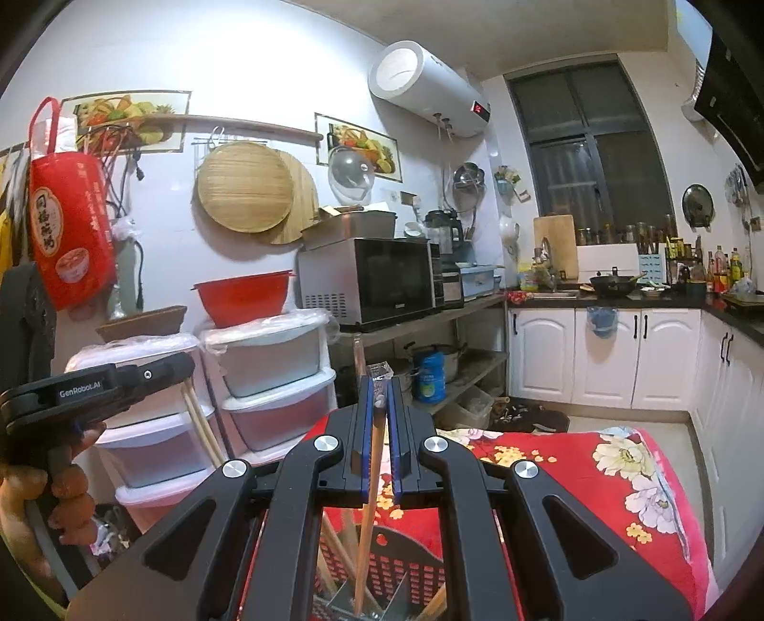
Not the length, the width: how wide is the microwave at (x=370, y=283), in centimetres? 28 cm.
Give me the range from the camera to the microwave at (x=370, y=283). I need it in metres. 0.89 m.
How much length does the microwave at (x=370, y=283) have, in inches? 22 in.
